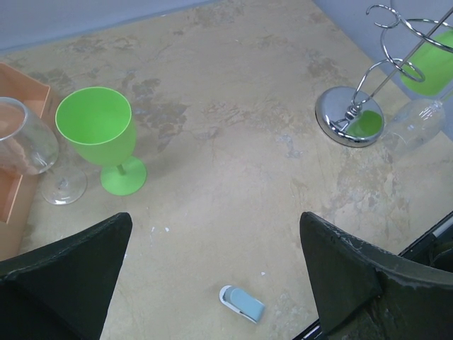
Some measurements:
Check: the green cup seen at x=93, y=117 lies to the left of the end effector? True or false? true
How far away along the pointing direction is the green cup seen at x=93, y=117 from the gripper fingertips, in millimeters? 215 mm
